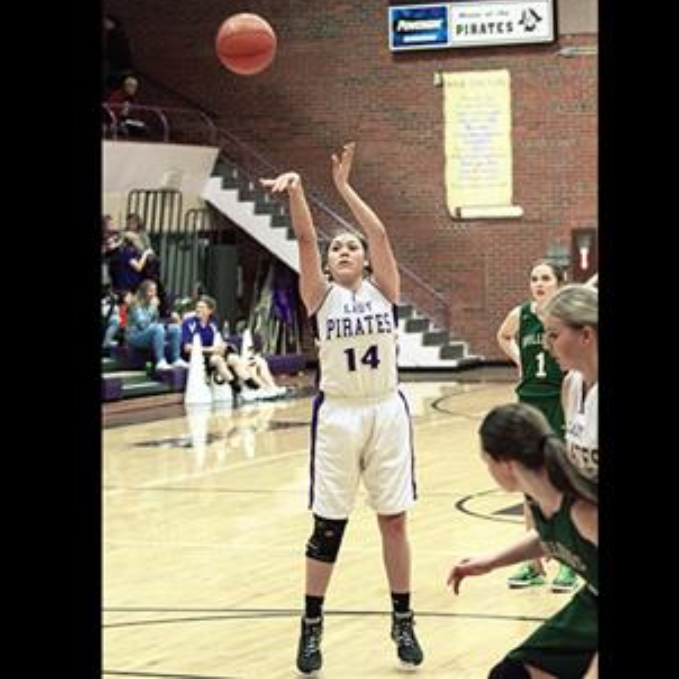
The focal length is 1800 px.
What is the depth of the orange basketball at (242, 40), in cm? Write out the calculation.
Endpoints: (214, 44), (278, 44)
True size ~ 30.7 cm
Apparent size = 278 - 214 = 64 px
Distance from the camera = focal length * true size / apparent size = 1800 * 30.7 / 64 = 863.4 cm
